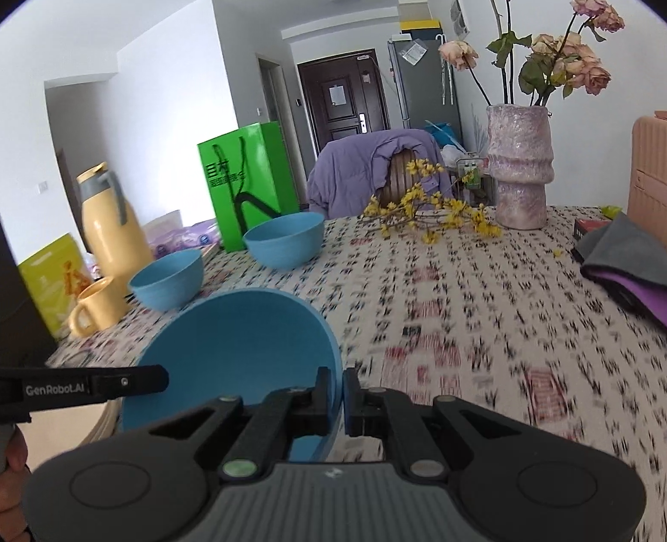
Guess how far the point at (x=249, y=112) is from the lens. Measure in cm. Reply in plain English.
Looks like 287.2 centimeters.
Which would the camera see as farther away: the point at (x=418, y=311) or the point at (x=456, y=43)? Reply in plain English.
That would be the point at (x=456, y=43).
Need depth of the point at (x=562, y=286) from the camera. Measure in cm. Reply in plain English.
About 35.0 centimeters from the camera.
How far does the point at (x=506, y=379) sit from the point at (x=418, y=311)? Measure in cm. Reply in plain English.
approx 14.6 centimeters
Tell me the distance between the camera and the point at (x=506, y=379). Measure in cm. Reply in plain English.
The depth is 24.8 centimeters.
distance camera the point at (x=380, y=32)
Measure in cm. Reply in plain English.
It's about 369.4 centimeters away.
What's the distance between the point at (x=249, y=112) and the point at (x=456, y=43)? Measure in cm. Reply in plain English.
288.6 centimeters
